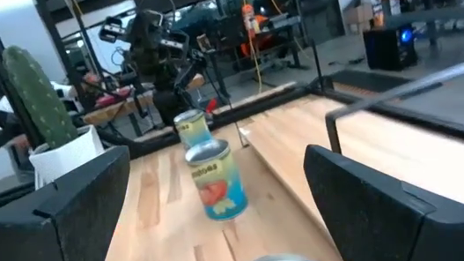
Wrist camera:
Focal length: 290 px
> Are my finger tips less than 500 millimetres off from the tomato can at pixel [217, 179]?
[A] No
[B] Yes
B
